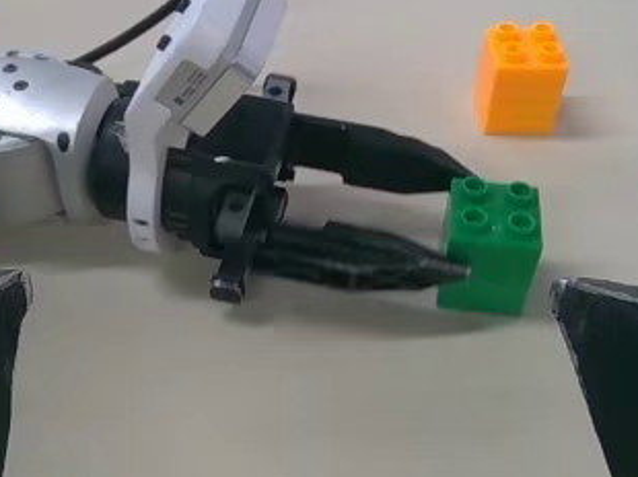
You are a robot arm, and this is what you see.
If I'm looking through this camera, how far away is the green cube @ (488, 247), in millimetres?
I'd estimate 282 millimetres.

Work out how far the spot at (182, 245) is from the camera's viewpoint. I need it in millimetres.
Roughly 321 millimetres from the viewpoint.

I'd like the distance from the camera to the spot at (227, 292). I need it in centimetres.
Depth: 28.2 centimetres.

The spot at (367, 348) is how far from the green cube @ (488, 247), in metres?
Straight line: 0.054 metres.

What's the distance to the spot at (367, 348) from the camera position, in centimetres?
Looks like 29.0 centimetres.

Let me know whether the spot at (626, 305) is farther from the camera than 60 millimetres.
Yes.

